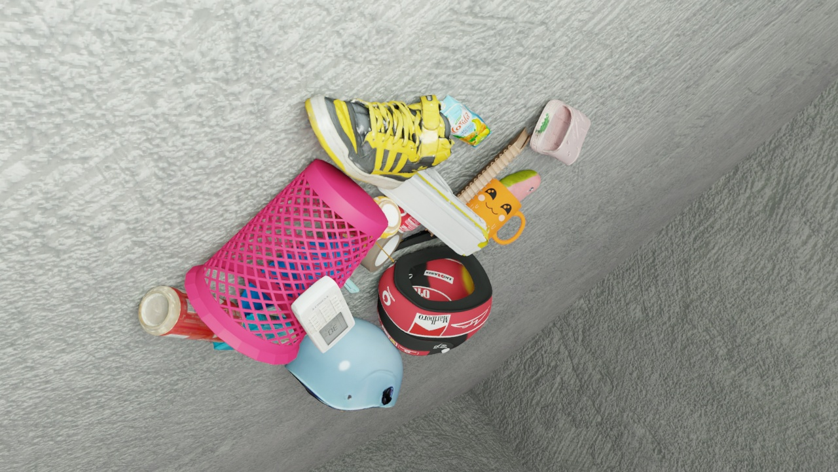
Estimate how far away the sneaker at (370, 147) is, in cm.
72.9
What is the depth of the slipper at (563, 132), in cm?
106.6
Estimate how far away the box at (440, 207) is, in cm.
92.8
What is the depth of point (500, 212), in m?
1.044
